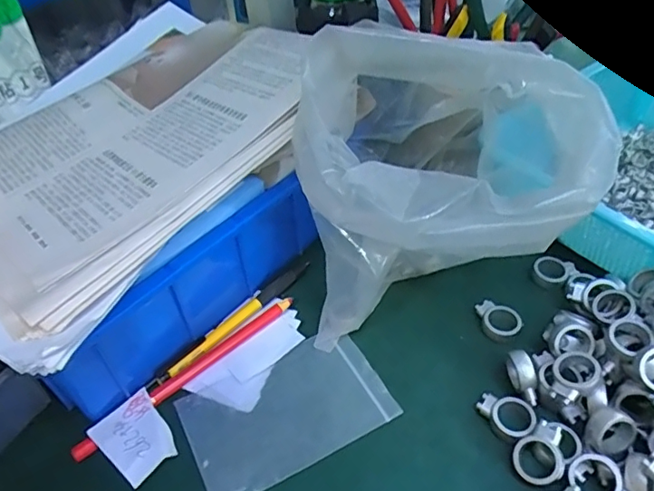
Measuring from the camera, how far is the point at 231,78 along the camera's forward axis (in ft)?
1.24

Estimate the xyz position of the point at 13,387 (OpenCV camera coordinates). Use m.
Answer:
(-0.186, 0.084, 0.308)

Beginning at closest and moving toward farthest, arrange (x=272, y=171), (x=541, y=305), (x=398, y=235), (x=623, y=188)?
(x=398, y=235) < (x=272, y=171) < (x=541, y=305) < (x=623, y=188)

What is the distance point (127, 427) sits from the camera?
319 mm

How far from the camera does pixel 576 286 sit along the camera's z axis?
0.35 m

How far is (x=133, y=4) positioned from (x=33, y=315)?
53.10 inches

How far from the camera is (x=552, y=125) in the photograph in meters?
0.30

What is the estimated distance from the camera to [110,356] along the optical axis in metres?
0.35

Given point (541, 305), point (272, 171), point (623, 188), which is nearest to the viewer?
point (272, 171)

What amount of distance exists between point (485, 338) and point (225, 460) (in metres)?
0.19

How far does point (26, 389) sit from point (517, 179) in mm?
337

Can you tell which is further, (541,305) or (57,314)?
(541,305)

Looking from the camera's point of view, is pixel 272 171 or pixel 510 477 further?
pixel 272 171

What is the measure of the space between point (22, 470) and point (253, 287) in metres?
0.18

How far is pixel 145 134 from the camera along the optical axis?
0.37 m

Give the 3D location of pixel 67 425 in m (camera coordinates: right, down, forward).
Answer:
(-0.165, 0.114, 0.330)

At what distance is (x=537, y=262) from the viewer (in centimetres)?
39.2

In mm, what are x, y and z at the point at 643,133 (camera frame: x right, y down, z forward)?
(305, -108, 500)

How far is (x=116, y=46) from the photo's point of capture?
461 millimetres

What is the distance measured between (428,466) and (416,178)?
0.17 meters

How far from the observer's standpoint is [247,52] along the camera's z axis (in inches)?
15.32

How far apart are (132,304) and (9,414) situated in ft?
0.36

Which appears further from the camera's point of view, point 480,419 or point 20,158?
point 20,158
